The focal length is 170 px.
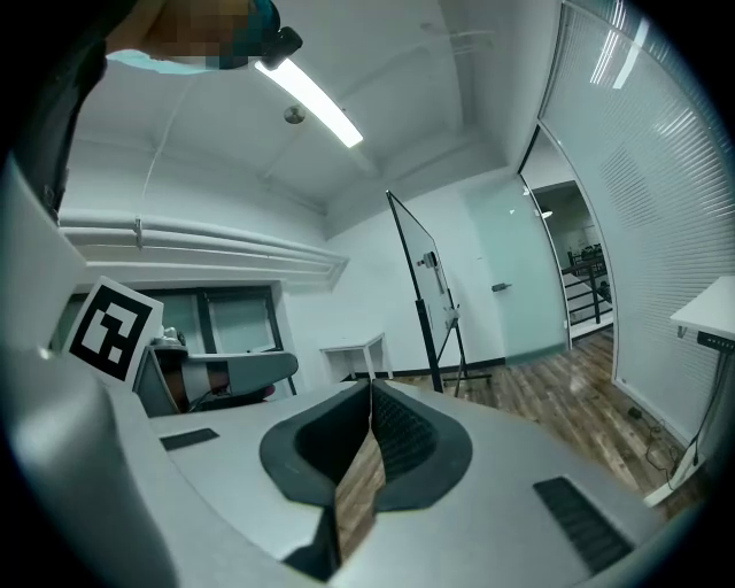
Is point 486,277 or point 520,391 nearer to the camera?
point 520,391

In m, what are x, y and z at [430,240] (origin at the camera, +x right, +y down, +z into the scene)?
(0.569, -0.511, 1.556)

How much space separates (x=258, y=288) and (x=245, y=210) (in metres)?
1.041

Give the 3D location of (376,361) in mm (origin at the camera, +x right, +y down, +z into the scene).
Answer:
(98, 1101, 2742)

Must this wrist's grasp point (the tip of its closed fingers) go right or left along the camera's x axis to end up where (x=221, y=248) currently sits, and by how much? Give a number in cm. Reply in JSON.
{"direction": "left", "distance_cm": 141.3}

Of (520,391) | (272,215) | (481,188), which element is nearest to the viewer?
(520,391)

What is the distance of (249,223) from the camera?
184.7 centimetres

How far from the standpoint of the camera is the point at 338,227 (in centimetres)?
298.1

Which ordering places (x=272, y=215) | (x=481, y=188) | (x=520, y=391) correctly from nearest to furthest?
(x=520, y=391) < (x=481, y=188) < (x=272, y=215)

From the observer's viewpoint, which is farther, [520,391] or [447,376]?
[447,376]

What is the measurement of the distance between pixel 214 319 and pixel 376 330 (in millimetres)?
2207

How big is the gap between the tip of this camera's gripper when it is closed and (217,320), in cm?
228.7

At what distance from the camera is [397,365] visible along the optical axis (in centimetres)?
258.7

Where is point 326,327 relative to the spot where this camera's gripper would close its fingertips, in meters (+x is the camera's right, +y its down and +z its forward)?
(-0.697, 0.492, 2.628)

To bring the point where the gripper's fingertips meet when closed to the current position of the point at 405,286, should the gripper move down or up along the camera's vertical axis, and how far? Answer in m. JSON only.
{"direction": "up", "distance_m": 0.165}

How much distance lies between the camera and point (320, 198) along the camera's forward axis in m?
2.929

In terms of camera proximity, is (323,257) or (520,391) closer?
(520,391)

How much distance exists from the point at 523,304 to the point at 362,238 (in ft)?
8.152

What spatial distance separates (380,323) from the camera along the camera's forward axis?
2678 mm

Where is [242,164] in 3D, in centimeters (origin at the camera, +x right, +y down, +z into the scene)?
(-173.2, -176.6, 171.0)

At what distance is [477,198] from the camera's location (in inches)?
74.52

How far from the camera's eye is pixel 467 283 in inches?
80.28

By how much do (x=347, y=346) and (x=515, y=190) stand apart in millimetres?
3042

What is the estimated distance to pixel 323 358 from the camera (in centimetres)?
244.6

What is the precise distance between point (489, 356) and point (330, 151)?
3.580 m

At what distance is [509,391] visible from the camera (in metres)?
1.349

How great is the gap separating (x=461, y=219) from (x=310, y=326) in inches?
100.59
